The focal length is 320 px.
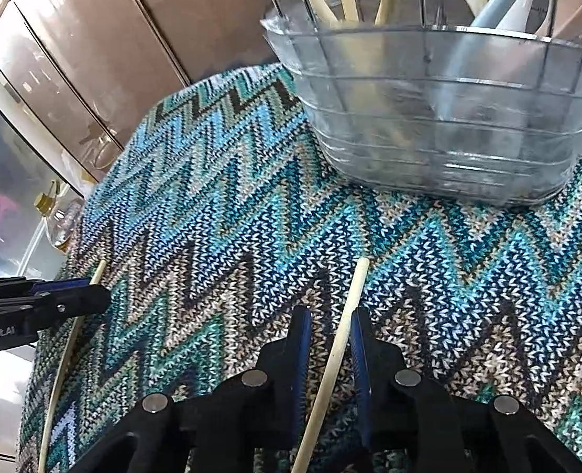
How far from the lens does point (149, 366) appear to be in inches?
7.35

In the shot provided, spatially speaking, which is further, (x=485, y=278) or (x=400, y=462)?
(x=485, y=278)

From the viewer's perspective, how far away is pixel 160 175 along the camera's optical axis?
0.285 meters

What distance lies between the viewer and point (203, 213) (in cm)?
23.7

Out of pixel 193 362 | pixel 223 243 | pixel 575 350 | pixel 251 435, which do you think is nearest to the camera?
pixel 251 435

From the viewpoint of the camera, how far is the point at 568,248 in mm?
130

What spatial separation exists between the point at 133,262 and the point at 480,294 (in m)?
0.243

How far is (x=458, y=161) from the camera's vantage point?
0.142 meters

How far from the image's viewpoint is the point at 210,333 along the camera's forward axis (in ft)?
0.605

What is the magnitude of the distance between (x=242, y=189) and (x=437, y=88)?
157 millimetres

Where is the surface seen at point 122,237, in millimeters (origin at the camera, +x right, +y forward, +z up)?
(-151, 259, -1)

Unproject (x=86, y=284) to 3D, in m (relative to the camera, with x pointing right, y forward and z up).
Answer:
(-0.164, 0.217, -0.038)

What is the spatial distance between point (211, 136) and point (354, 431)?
26.2 centimetres

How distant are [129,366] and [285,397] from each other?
16.8cm

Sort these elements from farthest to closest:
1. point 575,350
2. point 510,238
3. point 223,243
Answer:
1. point 223,243
2. point 510,238
3. point 575,350

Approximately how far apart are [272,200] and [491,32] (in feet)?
0.552

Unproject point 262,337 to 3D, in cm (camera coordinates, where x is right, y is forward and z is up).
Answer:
(-1.7, 17.3, -5.6)

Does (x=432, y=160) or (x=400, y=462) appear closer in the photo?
(x=400, y=462)

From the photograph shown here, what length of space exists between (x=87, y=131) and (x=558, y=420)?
2.293ft

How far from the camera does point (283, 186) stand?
0.222 meters

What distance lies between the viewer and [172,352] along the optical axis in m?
0.186

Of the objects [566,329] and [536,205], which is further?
[536,205]

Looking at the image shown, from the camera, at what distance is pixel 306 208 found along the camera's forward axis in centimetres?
20.6
